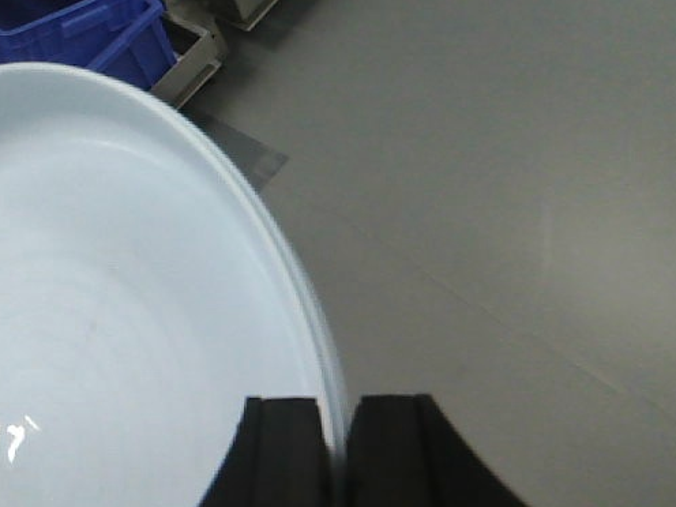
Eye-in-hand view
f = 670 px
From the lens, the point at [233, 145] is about 6.0 ft away.
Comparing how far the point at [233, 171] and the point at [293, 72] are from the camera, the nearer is the point at [233, 171].
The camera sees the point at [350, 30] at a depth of 6.4 ft.
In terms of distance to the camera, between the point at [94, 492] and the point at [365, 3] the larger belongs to the point at [365, 3].
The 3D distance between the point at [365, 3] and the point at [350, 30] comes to 0.4 ft.
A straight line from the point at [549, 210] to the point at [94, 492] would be 4.2 ft long.
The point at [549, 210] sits 4.5 ft from the camera.
